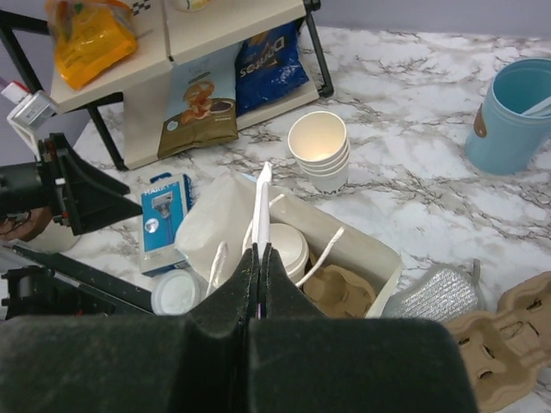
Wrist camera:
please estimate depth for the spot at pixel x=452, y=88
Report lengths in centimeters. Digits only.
66.2

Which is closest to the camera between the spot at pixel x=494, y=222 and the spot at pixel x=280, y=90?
spot at pixel x=494, y=222

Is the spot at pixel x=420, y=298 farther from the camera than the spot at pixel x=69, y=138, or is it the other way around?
spot at pixel x=69, y=138

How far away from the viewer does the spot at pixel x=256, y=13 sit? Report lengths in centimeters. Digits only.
54.1

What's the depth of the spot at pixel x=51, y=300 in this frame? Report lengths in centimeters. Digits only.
58.7

